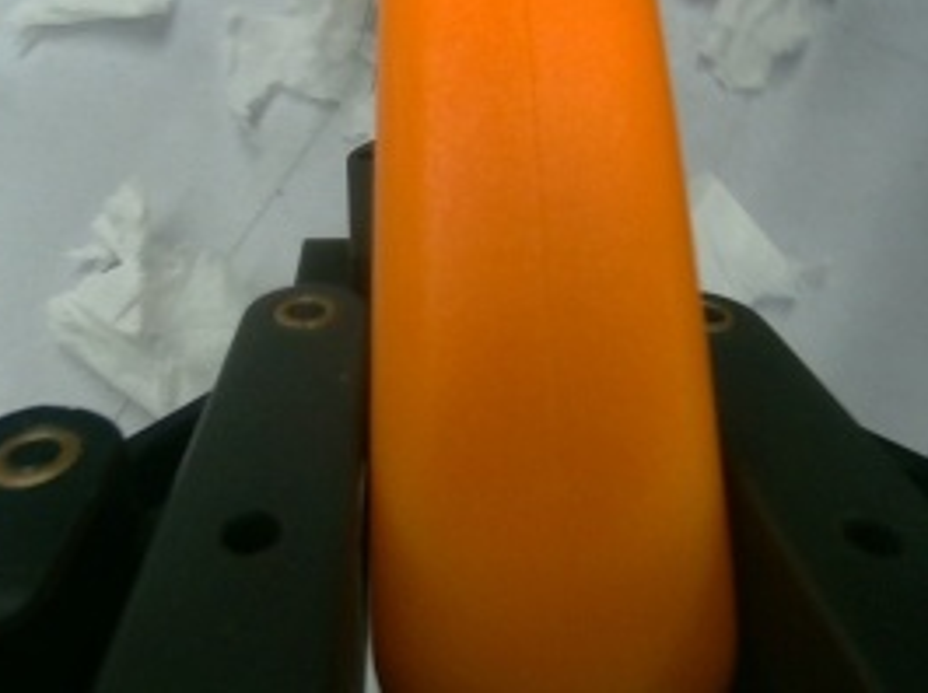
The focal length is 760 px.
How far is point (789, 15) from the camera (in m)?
0.21
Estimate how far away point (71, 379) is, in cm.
16.9
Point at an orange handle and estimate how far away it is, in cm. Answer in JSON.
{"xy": [551, 544], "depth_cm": 6.2}
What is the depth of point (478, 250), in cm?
7.0
